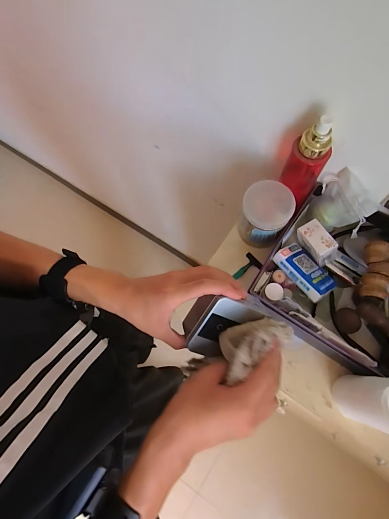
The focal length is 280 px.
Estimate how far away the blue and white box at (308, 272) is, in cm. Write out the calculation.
Endpoints: (280, 249), (326, 294)
Actual size ≈ 11.0 cm
Apparent size = √((326 − 280)² + (294 − 249)²) = 64 px
Depth = focal length × actual size / apparent size = 280 × 11.0 / 64 = 48.1 cm
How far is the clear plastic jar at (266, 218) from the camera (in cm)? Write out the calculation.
Endpoints: (265, 180), (265, 247)
Actual size ≈ 11.9 cm
Apparent size = 247 − 180 = 67 px
Depth = focal length × actual size / apparent size = 280 × 11.9 / 67 = 49.7 cm
